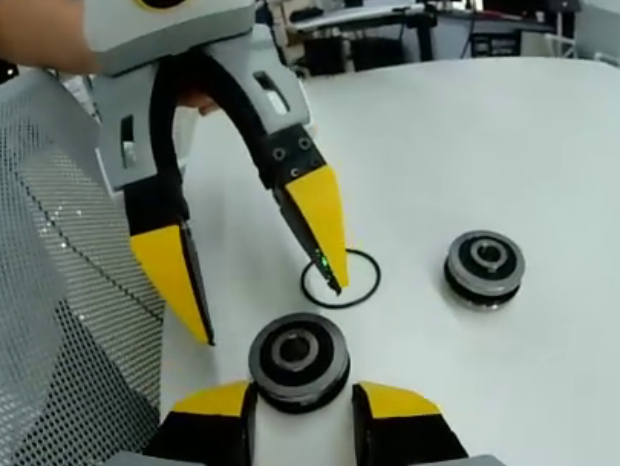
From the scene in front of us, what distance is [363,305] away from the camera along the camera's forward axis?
0.161 m

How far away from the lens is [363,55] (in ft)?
6.700

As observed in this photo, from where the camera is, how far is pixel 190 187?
297 millimetres

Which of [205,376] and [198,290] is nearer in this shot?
[198,290]

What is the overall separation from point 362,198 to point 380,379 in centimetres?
13.6

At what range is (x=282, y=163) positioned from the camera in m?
0.124

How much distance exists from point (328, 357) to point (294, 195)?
0.066 m

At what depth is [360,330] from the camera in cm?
15.1

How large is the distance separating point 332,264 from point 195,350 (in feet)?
0.297

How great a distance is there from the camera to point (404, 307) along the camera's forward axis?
0.155m

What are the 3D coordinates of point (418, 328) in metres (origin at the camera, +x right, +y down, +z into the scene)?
(0.052, 0.046, 0.145)

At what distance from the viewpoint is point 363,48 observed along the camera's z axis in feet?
6.648

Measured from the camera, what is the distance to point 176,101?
0.150m

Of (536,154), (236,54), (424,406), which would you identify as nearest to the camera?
(424,406)

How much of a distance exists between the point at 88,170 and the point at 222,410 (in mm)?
212

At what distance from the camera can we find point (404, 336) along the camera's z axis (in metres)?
0.143

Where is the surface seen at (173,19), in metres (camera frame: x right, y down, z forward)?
(-0.055, -0.086, 0.102)

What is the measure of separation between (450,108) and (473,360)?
31.8cm

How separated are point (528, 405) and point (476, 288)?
0.202 ft

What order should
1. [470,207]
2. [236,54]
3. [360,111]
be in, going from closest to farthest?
[236,54]
[470,207]
[360,111]

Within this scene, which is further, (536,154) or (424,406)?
(536,154)

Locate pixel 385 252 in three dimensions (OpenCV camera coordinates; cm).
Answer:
(4.4, 1.1, 18.7)
